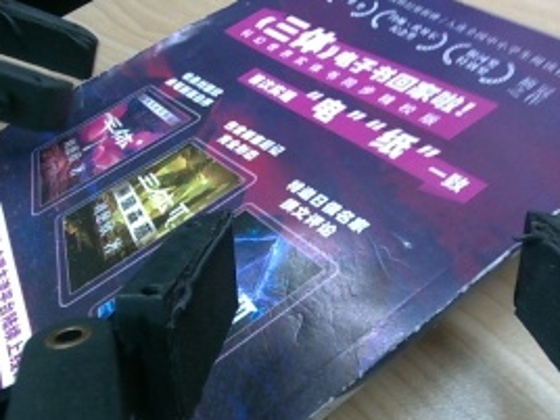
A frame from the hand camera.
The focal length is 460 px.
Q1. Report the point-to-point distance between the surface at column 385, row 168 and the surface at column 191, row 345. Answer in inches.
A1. Approximately 3.5 inches

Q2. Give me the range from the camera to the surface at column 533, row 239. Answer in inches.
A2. Approximately 3.2 inches

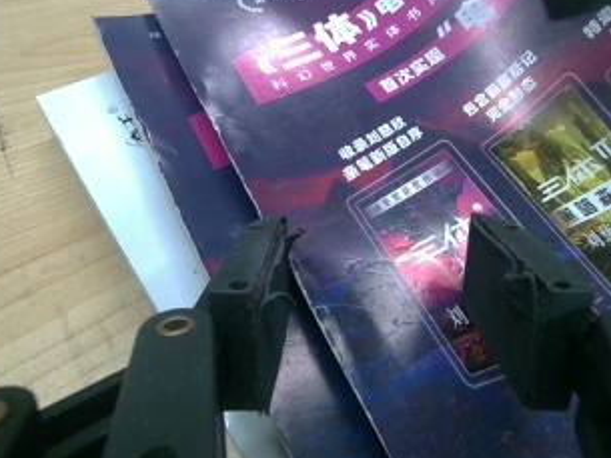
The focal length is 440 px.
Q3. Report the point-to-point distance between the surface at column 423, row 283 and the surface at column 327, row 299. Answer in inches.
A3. Approximately 0.9 inches

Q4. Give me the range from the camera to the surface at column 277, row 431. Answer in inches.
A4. Approximately 3.4 inches

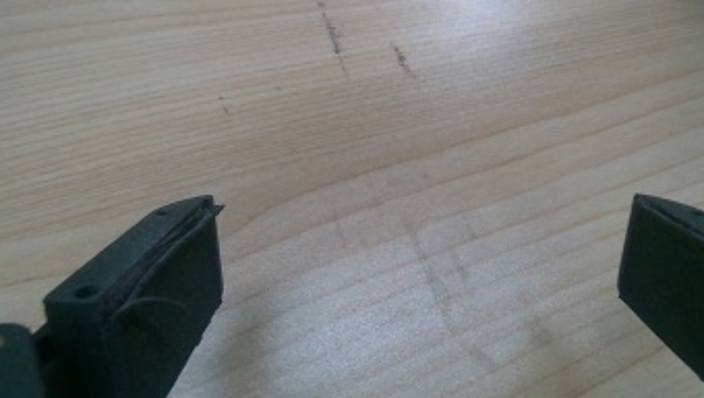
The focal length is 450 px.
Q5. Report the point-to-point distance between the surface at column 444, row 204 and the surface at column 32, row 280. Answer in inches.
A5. Approximately 4.5 inches

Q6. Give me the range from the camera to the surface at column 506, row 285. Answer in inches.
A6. Approximately 4.7 inches

